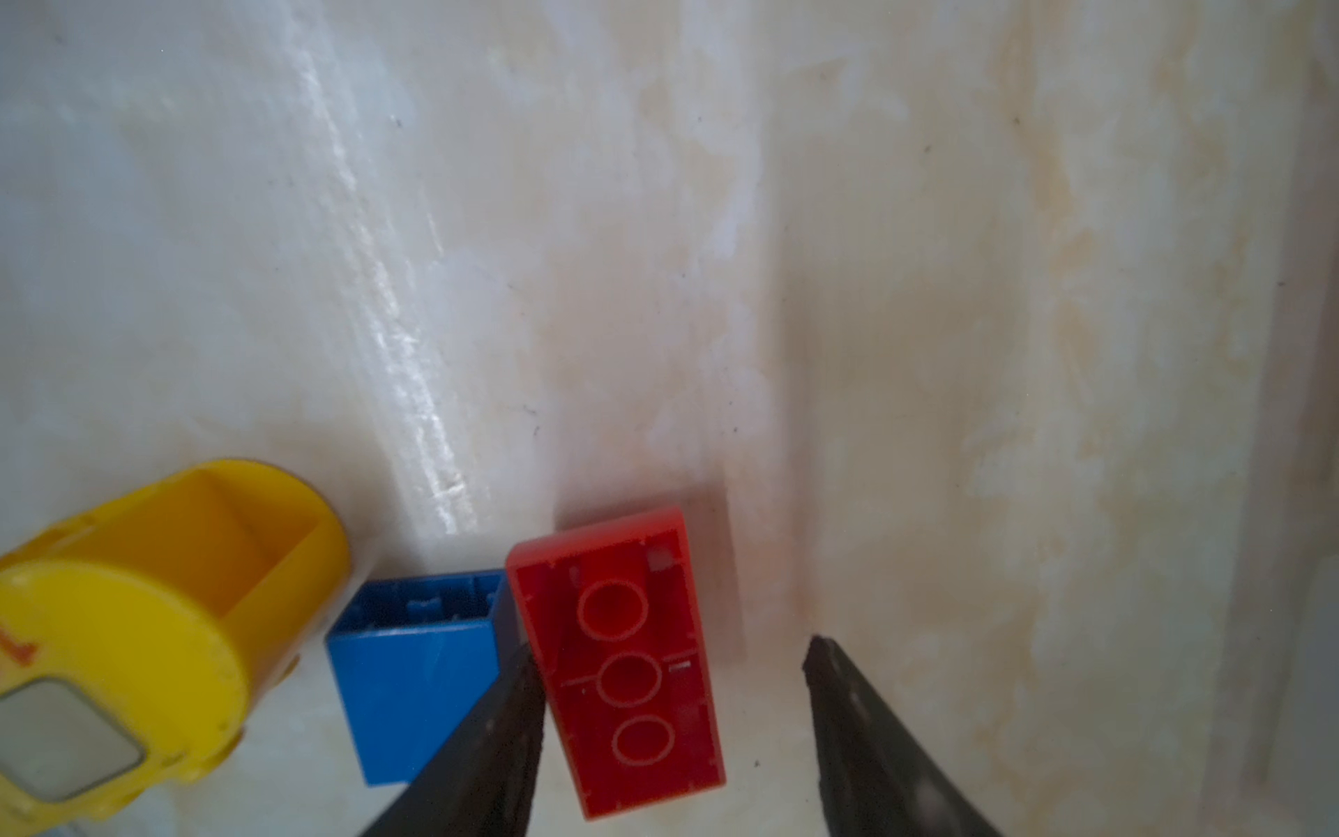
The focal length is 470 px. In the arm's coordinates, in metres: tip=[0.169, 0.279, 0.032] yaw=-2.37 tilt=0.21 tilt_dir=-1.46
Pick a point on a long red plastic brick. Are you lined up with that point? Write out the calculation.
Long red plastic brick: at (602, 582)
Going straight down, the gripper lands at: (669, 670)
Gap right in the picture ≈ -0.012 m
Gap up in the picture ≈ 0.025 m
Picture right, in the arm's axes = (cos(yaw), sin(yaw)) = (cos(-2.37), sin(-2.37)) = (-0.717, -0.697)
Picture up, in the arm's axes = (-sin(yaw), cos(yaw)) = (0.697, -0.717)
Move = gap right × picture right + gap up × picture up = -0.012 × (-0.717, -0.697) + 0.025 × (0.697, -0.717) = (0.026, -0.010) m
New position = tip + move = (0.169, 0.279) + (0.026, -0.010) = (0.195, 0.269) m
Length of the move = √(0.026² + (-0.010)²) = 0.028 m
Lined up (within 0.02 m)? 0.028 ≥ 0.02, so no
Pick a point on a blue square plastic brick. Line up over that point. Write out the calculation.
Blue square plastic brick: at (420, 643)
Going straight down, the gripper lands at: (669, 670)
Gap right in the picture ≈ -0.048 m
Gap up in the picture ≈ 0.006 m
Picture right, in the arm's axes = (cos(yaw), sin(yaw)) = (cos(-2.37), sin(-2.37)) = (-0.717, -0.697)
Picture up, in the arm's axes = (-sin(yaw), cos(yaw)) = (0.697, -0.717)
Move = gap right × picture right + gap up × picture up = -0.048 × (-0.717, -0.697) + 0.006 × (0.697, -0.717) = (0.039, 0.029) m
New position = tip + move = (0.169, 0.279) + (0.039, 0.029) = (0.208, 0.308) m
Length of the move = √(0.039² + 0.029²) = 0.049 m
Lined up before the move (within 0.02 m)? 0.049 ≥ 0.02, so no
